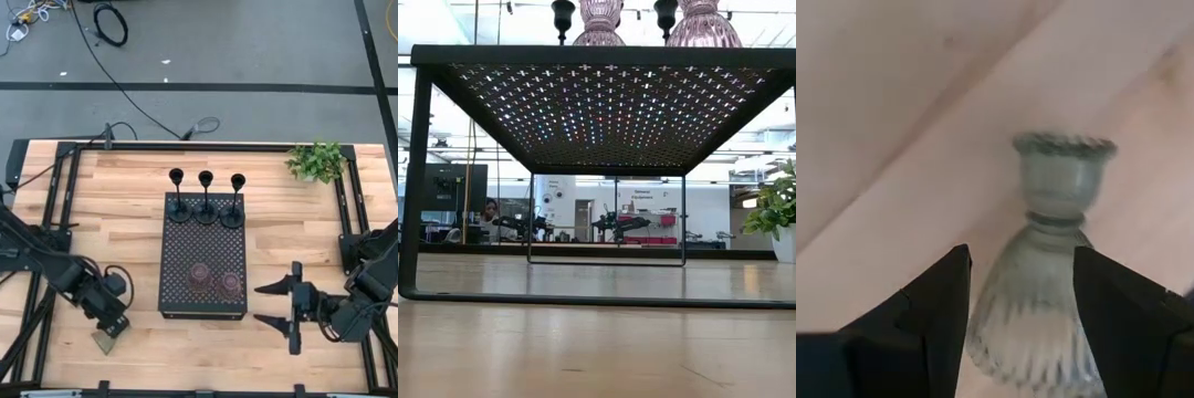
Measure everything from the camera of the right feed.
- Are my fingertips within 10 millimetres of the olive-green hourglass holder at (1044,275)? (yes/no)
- no
